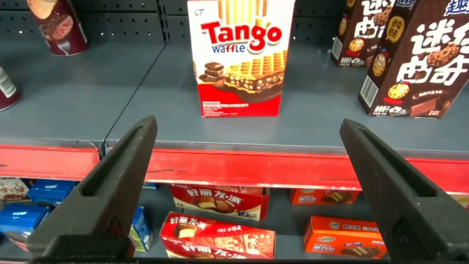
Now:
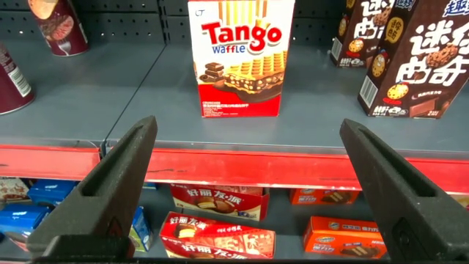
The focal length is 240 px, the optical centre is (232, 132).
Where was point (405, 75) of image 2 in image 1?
[406, 74]
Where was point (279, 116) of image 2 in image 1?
[279, 116]
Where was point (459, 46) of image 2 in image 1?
[460, 45]
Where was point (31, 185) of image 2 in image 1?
[31, 185]
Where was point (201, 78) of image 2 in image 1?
[200, 77]
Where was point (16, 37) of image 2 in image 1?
[15, 36]
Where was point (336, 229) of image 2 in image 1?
[337, 229]
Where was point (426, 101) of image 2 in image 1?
[426, 101]
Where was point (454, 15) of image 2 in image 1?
[456, 14]
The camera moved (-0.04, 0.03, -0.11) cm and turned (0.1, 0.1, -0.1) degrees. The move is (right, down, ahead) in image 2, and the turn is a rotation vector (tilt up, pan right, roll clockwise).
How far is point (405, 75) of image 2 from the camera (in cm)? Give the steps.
Same point in image 1: (406, 74)
Lens distortion: small
With the camera's turn undone = (406, 74) rotated by (-0.1, -0.1, 0.1) degrees = (405, 75)
Parallax in x = 405 - 405 = 0 px, too small to triangulate
Estimated depth ≈ 24.4 cm
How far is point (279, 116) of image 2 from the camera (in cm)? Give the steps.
Same point in image 1: (279, 116)
Lens distortion: small
With the camera's turn undone = (279, 116) rotated by (-0.1, -0.1, 0.1) degrees = (279, 117)
Parallax in y = 117 - 116 = 1 px, too small to triangulate
Estimated depth ≈ 28.6 cm
